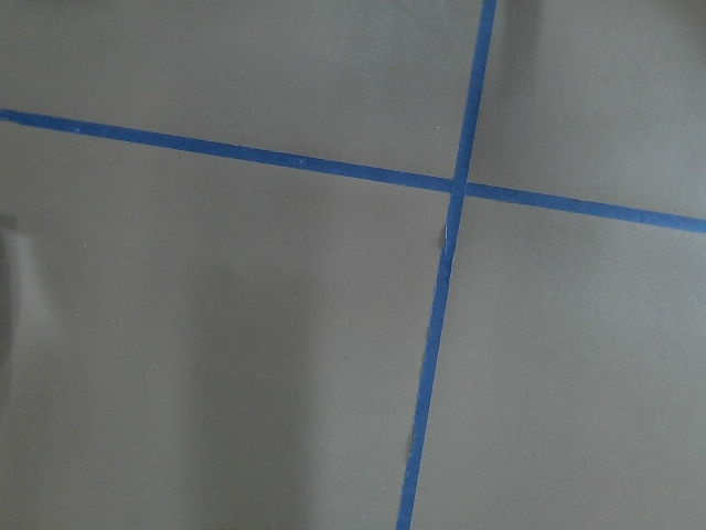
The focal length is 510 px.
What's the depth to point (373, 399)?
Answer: ~37.8 centimeters
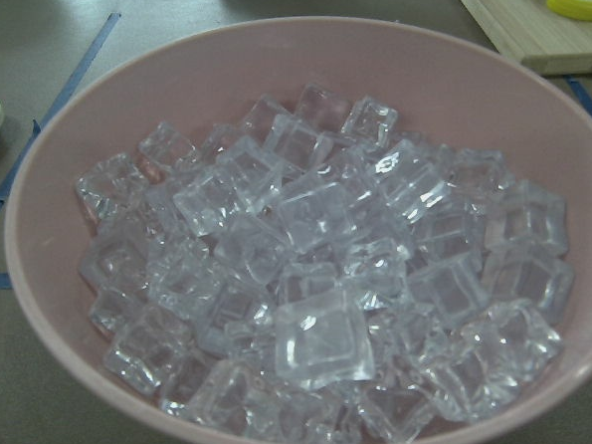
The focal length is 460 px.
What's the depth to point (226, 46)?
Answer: ~22.3 centimeters
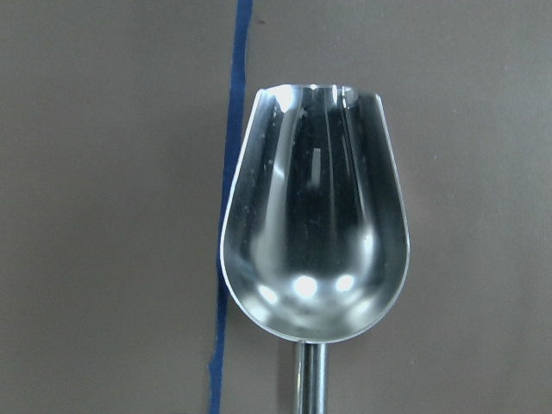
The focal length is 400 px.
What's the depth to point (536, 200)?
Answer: ~24.6 centimeters
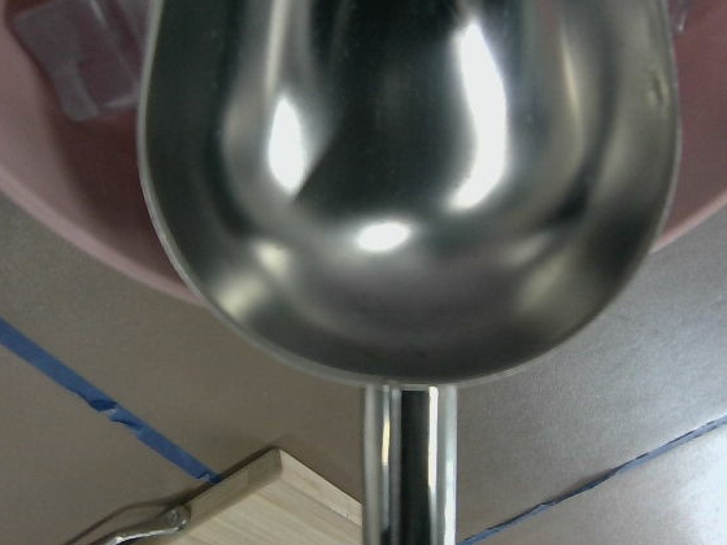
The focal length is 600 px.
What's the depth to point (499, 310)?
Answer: ~11.1 centimeters
